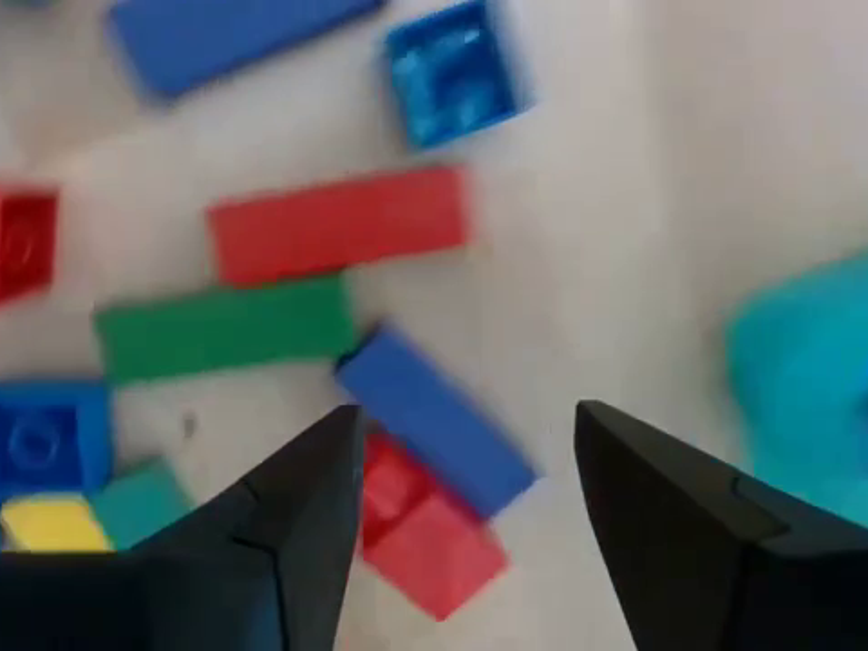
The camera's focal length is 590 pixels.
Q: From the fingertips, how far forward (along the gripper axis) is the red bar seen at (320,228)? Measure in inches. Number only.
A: 2.9
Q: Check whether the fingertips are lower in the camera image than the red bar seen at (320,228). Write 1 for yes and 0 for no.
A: 1
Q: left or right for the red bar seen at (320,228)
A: left
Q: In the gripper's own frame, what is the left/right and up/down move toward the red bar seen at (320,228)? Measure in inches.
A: 1.4 left, 0.9 up
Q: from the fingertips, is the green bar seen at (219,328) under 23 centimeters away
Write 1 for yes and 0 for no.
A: 1
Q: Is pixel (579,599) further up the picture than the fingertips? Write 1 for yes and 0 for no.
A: 0
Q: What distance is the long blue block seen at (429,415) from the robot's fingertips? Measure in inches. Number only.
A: 3.2
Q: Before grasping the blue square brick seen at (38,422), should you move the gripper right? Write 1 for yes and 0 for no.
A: 0
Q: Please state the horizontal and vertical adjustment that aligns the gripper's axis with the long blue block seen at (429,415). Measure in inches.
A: 0.2 left, 1.4 down
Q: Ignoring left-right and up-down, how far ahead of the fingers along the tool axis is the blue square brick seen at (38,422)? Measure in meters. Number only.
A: 0.054
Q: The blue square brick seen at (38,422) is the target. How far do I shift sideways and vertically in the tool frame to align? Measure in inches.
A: 4.7 left, 1.2 down
